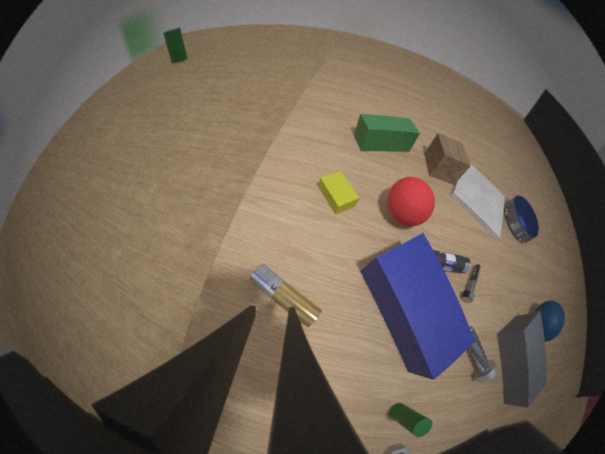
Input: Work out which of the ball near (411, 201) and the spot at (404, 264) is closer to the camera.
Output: It's the spot at (404, 264).
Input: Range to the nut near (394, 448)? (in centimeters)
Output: Depth: 11.9 cm.
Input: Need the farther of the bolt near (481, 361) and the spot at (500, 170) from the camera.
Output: The spot at (500, 170) lies farther out.
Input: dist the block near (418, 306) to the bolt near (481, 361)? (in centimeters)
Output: It comes to 13.8 cm.
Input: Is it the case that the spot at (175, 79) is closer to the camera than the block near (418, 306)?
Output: No
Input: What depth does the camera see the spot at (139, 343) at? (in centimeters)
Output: 69.7 cm or so.
